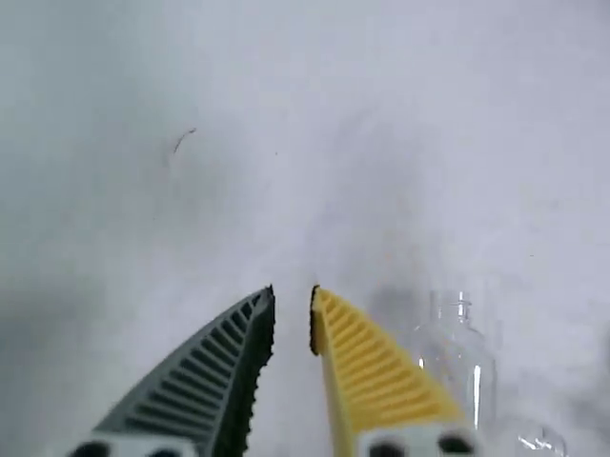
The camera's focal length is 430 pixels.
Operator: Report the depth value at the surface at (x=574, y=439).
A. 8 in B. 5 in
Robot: A
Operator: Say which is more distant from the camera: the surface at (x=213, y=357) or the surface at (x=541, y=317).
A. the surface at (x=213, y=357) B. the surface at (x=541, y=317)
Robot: B
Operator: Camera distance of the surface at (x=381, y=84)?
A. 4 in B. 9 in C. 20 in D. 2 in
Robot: B
